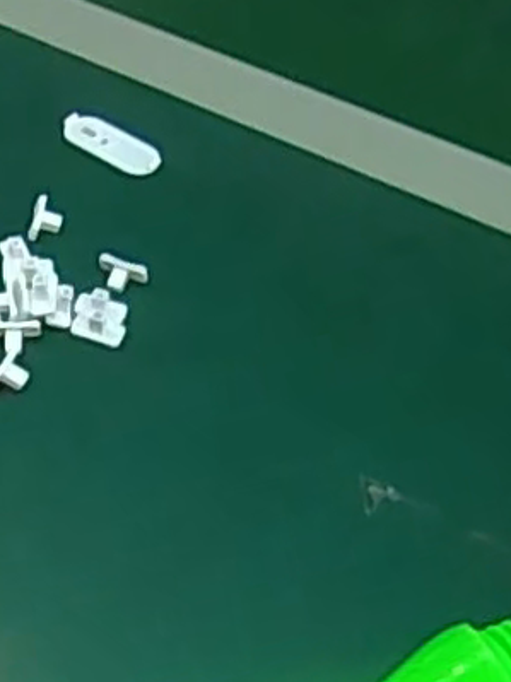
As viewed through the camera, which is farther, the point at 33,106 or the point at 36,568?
the point at 33,106

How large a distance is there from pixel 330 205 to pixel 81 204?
10.8cm

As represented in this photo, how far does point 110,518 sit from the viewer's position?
15.40 inches

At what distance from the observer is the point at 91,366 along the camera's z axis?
0.412 meters

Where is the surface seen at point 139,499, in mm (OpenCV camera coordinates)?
(-42, 57, 394)

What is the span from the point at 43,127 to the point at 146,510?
0.197 metres

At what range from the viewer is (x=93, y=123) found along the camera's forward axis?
49.5cm

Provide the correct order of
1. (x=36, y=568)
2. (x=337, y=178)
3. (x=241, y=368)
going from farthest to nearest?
(x=337, y=178) > (x=241, y=368) > (x=36, y=568)

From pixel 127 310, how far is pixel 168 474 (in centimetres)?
6.8

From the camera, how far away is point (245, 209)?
467 millimetres

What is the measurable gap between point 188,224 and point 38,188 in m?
0.070

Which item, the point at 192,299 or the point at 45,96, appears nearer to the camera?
the point at 192,299

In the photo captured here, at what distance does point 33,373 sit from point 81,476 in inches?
1.67

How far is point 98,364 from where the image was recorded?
0.413 meters

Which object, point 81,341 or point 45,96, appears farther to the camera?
point 45,96

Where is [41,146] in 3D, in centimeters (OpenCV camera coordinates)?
(-9.8, -8.9, 48.7)

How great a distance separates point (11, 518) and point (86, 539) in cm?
2.8

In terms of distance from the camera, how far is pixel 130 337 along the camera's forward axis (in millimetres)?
421

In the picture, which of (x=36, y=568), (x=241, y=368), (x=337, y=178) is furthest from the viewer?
(x=337, y=178)

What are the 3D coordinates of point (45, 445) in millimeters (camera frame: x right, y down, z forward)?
(-77, 38, 396)

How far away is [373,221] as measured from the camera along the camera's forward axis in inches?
18.64

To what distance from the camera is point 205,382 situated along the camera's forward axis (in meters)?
0.416

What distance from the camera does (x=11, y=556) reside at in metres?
0.383
